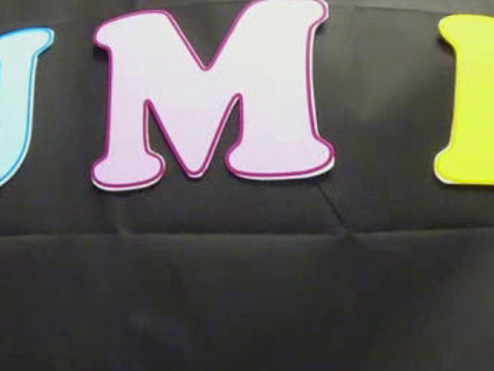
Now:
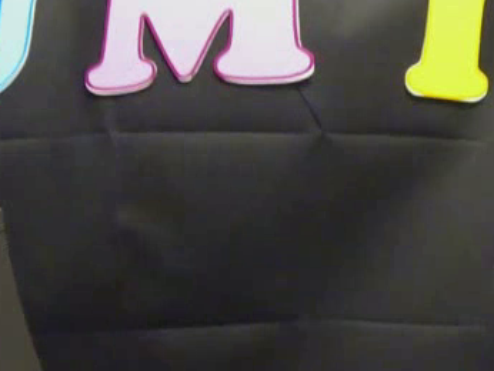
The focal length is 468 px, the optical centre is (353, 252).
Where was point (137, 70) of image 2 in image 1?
[144, 165]
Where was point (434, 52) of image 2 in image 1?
[464, 132]
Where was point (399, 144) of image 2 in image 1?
[430, 238]
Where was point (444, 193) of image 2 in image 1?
[481, 285]
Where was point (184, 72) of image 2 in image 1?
[194, 167]
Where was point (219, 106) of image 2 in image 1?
[234, 204]
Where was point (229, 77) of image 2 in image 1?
[242, 173]
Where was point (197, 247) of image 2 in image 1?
[219, 351]
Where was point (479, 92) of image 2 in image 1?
out of view
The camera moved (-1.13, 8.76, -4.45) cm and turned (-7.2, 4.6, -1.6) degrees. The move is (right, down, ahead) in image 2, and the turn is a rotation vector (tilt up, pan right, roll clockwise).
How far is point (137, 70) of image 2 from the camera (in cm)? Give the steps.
Same point in image 1: (144, 165)
Lens distortion: too large to triangulate
Estimated depth: about 60.4 cm
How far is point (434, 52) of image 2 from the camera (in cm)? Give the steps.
Same point in image 1: (464, 132)
Lens distortion: too large to triangulate
Estimated depth: about 70.0 cm
